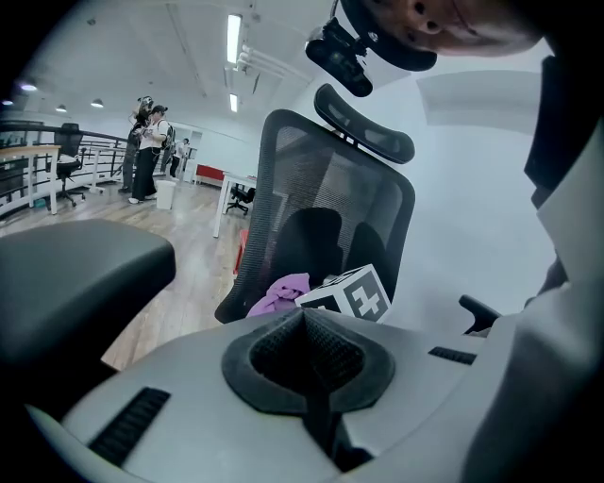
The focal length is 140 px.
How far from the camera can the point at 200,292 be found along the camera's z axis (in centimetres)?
81.5

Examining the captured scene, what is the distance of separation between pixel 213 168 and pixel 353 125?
4903 millimetres

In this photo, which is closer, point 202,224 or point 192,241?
point 192,241

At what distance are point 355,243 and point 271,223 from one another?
219 millimetres

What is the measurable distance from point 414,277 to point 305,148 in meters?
0.582

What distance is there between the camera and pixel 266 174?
0.903ft

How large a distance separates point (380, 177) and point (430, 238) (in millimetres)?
302

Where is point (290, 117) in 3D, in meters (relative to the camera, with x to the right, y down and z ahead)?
(-0.027, -0.314, 0.297)

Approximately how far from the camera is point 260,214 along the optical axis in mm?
266

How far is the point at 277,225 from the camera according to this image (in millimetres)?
279

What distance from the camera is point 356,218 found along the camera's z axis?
356 mm

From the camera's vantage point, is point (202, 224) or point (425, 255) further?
point (202, 224)

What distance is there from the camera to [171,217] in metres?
1.515

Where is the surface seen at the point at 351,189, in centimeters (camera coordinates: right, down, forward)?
(13.6, -13.5, 35.7)

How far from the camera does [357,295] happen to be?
5.30 inches

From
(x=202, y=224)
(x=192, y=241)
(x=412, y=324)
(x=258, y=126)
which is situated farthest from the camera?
(x=258, y=126)

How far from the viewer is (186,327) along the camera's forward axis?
565 mm

